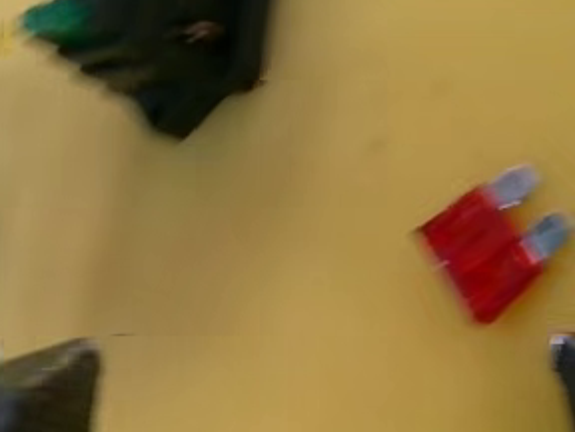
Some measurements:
From the lens, the surface at (548, 269) is about 11 centimetres away.
From the viewpoint of this photo, the surface at (266, 143) is 15 centimetres away.
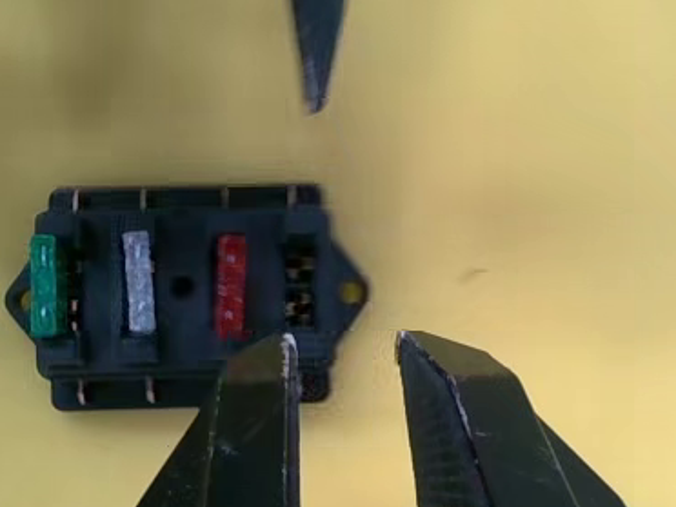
From the lens, the surface at (484, 498) is about 6 centimetres away.
From the viewpoint of this photo, the surface at (507, 429) is 7 centimetres away.
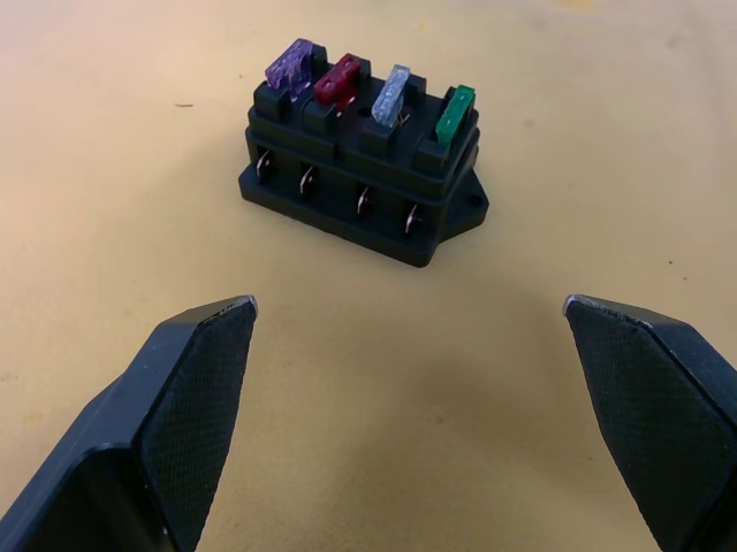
From the lens, the surface at (257, 281) is about 13 centimetres away.
From the viewpoint of this photo, the surface at (369, 121) is 12 centimetres away.
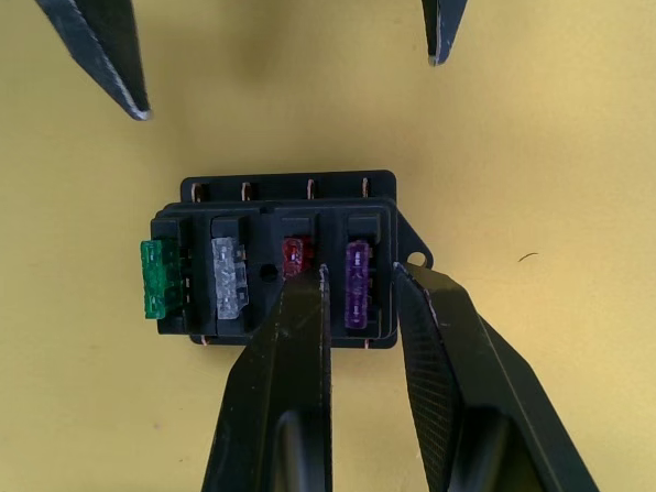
From the lens, the surface at (240, 65) is about 13 centimetres away.
From the viewpoint of this photo, the surface at (286, 309) is 8 centimetres away.
